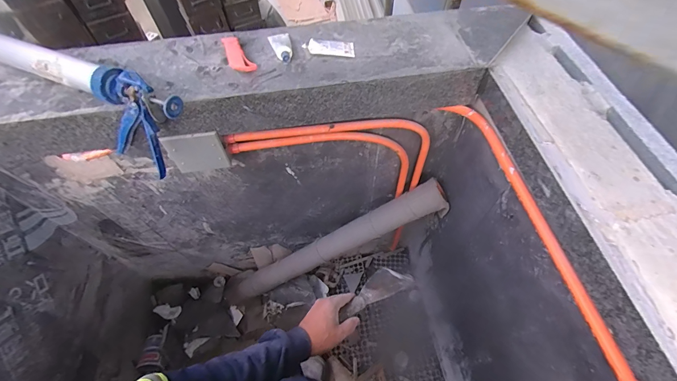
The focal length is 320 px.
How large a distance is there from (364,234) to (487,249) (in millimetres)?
419

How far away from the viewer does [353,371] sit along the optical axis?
1339 millimetres

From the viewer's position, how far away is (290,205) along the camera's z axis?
45.20 inches

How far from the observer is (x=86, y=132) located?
0.656 metres

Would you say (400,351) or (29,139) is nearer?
(29,139)

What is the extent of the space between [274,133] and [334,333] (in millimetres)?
456

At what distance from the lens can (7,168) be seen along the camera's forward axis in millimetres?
708

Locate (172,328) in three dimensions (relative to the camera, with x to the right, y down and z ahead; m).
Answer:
(-0.732, 0.607, 1.396)

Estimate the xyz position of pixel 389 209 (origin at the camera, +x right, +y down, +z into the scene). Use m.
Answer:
(0.169, 0.063, 1.043)

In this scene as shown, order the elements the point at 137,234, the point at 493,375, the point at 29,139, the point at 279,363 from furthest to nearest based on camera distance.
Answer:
the point at 137,234 > the point at 493,375 > the point at 29,139 > the point at 279,363

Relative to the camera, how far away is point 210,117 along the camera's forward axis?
663 mm

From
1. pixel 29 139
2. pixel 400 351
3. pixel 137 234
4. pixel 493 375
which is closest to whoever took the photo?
pixel 29 139

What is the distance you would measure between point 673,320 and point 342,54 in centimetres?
67.1

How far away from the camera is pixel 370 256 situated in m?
1.630

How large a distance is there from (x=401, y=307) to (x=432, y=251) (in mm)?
381

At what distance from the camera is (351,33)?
710 mm

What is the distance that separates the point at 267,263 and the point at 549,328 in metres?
1.119

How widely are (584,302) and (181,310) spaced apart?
1495mm

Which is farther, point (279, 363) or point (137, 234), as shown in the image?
point (137, 234)

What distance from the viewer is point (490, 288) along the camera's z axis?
2.683 ft

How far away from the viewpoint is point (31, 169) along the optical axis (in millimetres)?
751

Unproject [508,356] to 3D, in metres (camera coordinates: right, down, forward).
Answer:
(0.425, 0.415, 0.792)
